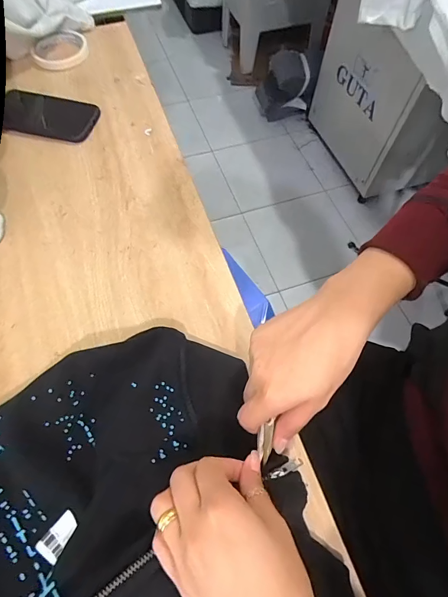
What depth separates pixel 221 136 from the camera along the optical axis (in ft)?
5.305

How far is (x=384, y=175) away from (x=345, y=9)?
0.608 meters

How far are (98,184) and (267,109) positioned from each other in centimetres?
144.1

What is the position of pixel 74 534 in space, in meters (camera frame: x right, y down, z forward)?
(-0.115, 0.182, 0.260)

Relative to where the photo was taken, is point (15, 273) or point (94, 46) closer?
point (15, 273)

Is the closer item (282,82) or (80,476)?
(80,476)

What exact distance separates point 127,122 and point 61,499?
1.584ft

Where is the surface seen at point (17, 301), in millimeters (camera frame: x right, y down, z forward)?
(-229, 3, 373)

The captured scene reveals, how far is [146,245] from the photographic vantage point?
407 mm

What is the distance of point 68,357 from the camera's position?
0.296 metres

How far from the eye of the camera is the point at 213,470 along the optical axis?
23.1 cm

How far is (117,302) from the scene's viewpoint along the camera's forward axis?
375 mm

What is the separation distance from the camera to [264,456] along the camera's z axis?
0.271 metres

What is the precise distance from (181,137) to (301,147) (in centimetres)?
57.4

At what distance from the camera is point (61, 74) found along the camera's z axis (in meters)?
0.547

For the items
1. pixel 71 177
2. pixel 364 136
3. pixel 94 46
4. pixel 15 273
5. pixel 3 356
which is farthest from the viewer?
pixel 364 136

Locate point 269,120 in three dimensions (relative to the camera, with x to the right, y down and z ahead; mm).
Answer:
(233, -902, 1708)

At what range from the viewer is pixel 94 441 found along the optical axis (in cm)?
29.9

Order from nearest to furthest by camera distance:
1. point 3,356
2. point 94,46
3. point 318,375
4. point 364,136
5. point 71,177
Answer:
point 318,375 → point 3,356 → point 71,177 → point 94,46 → point 364,136

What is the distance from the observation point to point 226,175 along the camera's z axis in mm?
1566

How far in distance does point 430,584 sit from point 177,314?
1.026 ft

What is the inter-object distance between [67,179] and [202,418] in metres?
0.361

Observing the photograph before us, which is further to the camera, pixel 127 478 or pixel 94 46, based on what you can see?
pixel 94 46
